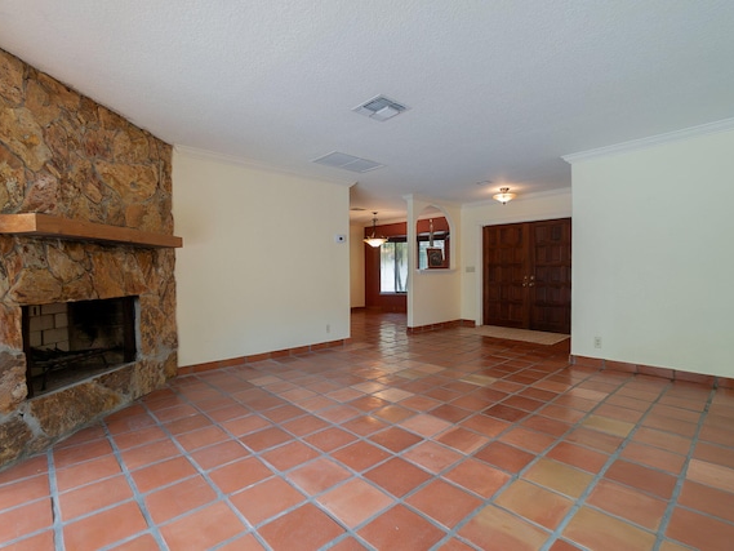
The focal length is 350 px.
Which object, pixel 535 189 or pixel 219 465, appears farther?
pixel 535 189

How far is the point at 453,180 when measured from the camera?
5.17 m

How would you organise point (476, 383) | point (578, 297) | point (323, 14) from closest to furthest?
point (323, 14) < point (476, 383) < point (578, 297)

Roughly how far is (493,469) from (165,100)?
3.48 m

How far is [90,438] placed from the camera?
2.50 metres

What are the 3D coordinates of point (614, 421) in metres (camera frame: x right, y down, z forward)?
(1.89, 1.11, 2.59)

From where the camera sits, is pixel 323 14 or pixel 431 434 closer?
pixel 323 14

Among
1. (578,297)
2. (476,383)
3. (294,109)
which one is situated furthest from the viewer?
(578,297)

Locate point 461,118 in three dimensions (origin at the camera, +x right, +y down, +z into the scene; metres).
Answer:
(0.84, -1.40, 3.06)

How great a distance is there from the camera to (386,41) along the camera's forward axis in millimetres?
2028

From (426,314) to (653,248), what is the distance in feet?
12.2

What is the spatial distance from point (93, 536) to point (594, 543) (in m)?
2.17

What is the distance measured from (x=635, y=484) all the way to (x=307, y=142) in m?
3.73

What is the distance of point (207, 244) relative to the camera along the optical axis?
409cm

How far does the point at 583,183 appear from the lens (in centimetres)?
408

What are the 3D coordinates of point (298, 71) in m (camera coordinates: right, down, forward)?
(-0.45, -1.37, 2.35)

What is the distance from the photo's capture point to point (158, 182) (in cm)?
359

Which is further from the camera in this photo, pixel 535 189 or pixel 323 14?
pixel 535 189

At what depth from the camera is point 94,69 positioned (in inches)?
93.3

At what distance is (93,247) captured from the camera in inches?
113

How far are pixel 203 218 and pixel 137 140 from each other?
100 cm

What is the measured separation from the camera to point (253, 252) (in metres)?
4.47

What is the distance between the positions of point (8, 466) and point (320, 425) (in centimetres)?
185
